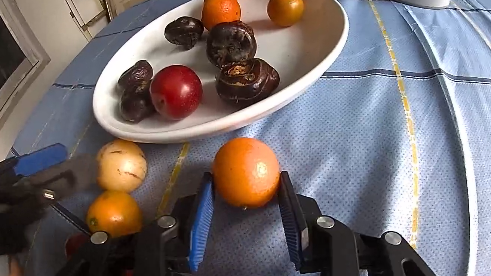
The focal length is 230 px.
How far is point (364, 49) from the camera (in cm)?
18.7
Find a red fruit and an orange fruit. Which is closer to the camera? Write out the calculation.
Red fruit: pixel (175, 89), depth ≈ 14.9 cm
Orange fruit: pixel (244, 165), depth ≈ 10.8 cm
Comparison: 10.8 < 14.9
Closer to the camera: orange fruit
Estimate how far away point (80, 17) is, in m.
1.02
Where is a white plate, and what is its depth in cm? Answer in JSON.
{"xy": [302, 51], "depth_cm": 19.2}
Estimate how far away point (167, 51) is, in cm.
26.5
